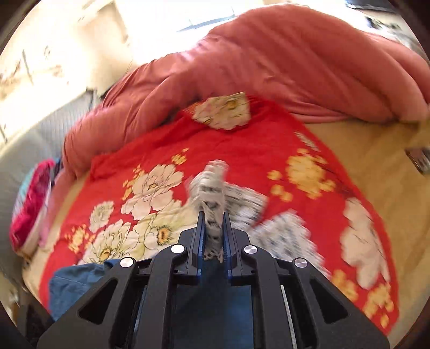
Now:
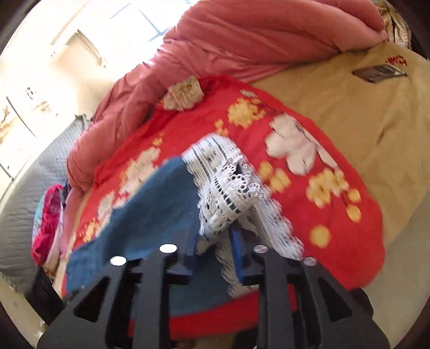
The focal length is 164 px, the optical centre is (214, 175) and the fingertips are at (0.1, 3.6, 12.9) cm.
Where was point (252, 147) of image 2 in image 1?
[326, 242]
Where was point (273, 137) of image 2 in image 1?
[349, 236]
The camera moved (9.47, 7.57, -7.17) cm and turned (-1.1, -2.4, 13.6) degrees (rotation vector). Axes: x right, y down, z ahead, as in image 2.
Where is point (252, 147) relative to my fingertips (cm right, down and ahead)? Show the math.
Same point in image 1: (326, 242)
Lens distortion: too large to triangulate
Depth ~ 20.8 cm
Right of the camera ~ 5.0 cm
Down from the camera ~ -3.6 cm
Offset = (right, down, depth) - fingertips = (5.0, -3.6, 20.8) - (0.1, 3.6, 12.9) = (4.9, -7.2, 7.9) cm
Would closing now pinch that exact spot? no
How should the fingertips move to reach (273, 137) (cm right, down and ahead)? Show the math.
Same point in image 1: (349, 236)
Lens distortion: too large to triangulate
Depth ~ 19.4 cm
Right of the camera ~ 7.5 cm
Down from the camera ~ -4.8 cm
Offset = (right, down, depth) - fingertips = (7.5, -4.8, 19.4) - (0.1, 3.6, 12.9) = (7.4, -8.4, 6.5) cm
Would closing now pinch that exact spot? no
